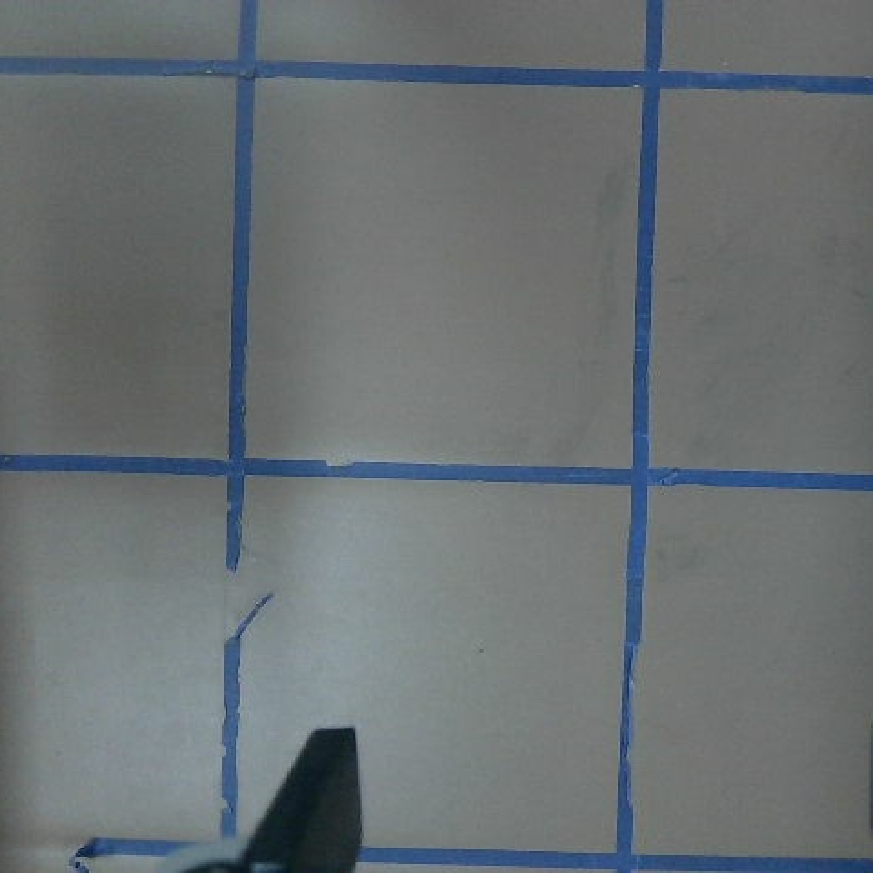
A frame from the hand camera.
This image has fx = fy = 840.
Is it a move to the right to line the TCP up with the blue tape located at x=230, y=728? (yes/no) No
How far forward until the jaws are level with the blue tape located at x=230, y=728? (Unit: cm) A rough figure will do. 35
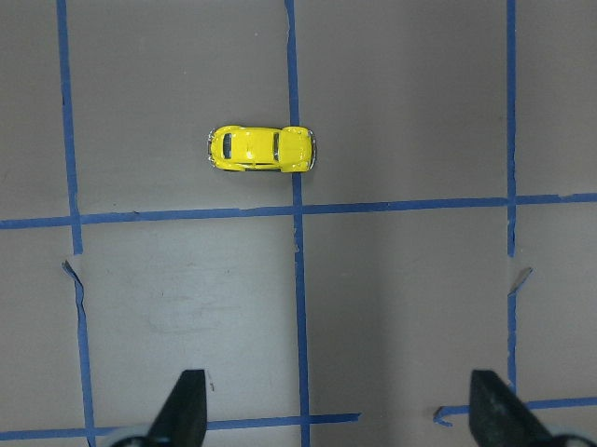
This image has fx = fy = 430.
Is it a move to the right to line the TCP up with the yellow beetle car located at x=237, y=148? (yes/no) No
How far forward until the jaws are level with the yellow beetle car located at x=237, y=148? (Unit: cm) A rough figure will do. 29
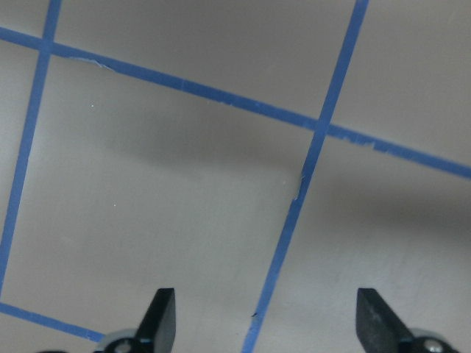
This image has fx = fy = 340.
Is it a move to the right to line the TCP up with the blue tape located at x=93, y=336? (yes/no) No
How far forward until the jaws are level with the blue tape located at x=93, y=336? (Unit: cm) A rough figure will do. 16
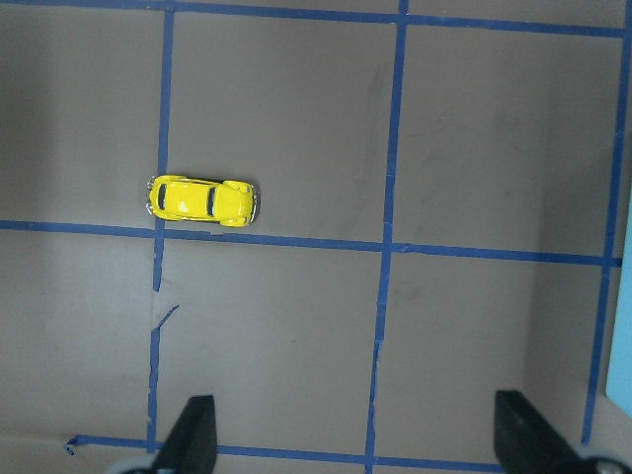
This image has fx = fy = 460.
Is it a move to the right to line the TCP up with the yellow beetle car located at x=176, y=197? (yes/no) No
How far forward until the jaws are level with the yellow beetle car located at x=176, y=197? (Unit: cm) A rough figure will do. 31
